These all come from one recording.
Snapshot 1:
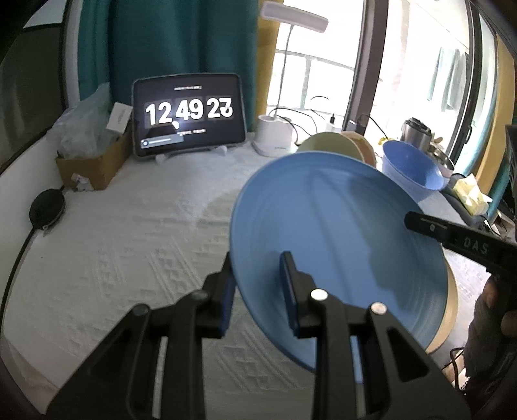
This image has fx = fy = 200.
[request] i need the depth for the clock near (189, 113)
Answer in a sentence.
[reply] The depth is 14.3in.
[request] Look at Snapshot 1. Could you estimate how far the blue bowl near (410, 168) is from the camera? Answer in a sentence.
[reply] It's about 14.5in away.
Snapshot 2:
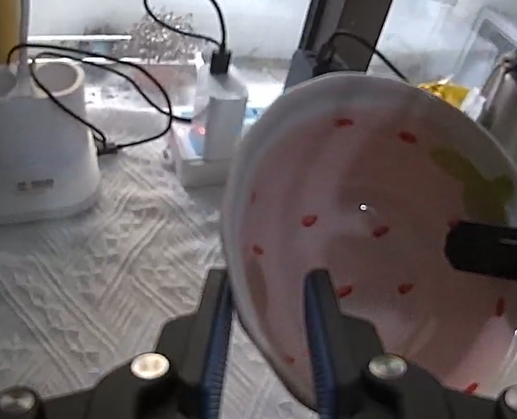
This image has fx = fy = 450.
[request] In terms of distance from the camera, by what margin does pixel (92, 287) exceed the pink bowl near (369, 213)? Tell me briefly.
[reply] Approximately 3.4in.
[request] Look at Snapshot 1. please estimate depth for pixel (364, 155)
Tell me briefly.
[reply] Approximately 11.1in.
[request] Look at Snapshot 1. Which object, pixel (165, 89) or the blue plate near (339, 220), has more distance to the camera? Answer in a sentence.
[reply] Pixel (165, 89) is farther.
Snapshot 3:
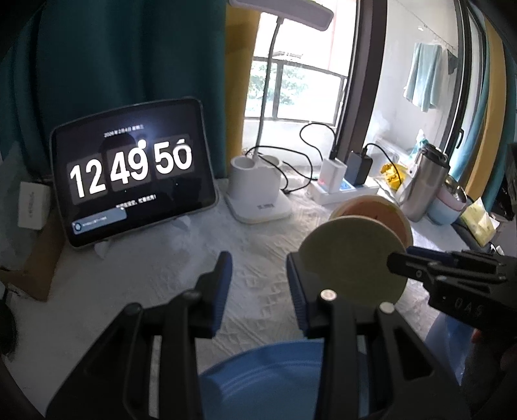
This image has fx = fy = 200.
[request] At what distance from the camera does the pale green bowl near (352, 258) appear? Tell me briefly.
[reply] Looks like 6.6in.
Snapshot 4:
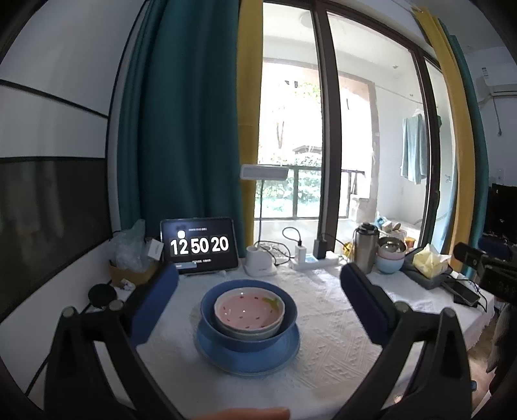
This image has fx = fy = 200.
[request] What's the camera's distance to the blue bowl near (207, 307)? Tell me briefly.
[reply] About 12.0in from the camera.
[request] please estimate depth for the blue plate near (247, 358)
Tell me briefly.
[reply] Depth: 10.7in.
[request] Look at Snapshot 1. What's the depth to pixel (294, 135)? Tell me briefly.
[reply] Estimated at 20.5in.
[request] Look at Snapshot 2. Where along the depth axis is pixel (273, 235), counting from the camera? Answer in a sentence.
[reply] That's 6.0in.
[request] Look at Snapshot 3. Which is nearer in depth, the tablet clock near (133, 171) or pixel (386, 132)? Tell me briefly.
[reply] Going with the tablet clock near (133, 171).
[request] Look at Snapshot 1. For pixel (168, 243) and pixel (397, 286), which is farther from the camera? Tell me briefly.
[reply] Pixel (168, 243).
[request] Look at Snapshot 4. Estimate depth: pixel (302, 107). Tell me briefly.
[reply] 70.9in from the camera.
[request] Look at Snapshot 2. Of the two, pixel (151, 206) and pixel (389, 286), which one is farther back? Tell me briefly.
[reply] Looks like pixel (151, 206).
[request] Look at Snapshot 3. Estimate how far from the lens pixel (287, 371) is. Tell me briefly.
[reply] Looks like 4.9in.
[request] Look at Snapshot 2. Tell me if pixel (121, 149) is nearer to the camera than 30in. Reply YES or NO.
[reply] YES
